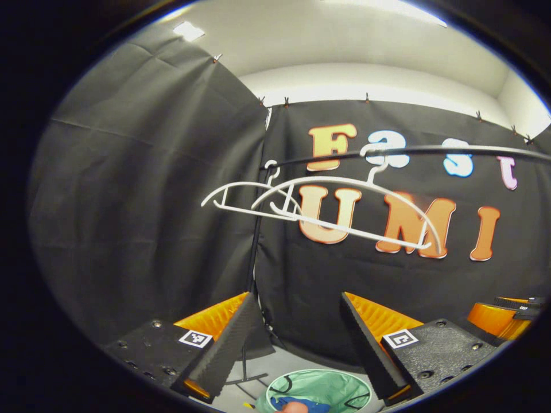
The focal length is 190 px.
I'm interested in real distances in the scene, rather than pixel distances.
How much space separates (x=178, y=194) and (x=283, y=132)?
79.8 cm

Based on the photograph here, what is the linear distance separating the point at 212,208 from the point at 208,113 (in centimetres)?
53.0

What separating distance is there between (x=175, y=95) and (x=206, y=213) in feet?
2.077

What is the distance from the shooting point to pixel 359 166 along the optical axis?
2.745 ft

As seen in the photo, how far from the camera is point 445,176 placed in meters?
0.539

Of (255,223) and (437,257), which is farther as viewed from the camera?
(255,223)

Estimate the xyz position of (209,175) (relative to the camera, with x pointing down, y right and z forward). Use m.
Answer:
(-0.170, -0.322, 0.840)

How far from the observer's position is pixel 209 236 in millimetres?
851

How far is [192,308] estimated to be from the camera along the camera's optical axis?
703 millimetres

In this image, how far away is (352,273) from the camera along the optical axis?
0.746 meters

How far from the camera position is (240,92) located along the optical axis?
2.955 feet

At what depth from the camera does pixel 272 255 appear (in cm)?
95.7

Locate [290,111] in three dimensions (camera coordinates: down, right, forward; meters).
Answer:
(-0.766, 0.081, 1.142)

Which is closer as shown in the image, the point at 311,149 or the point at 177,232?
the point at 177,232

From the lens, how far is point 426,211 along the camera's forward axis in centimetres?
58.0

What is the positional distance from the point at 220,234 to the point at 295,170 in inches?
22.86

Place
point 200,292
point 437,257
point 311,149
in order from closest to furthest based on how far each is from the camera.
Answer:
point 437,257 < point 200,292 < point 311,149
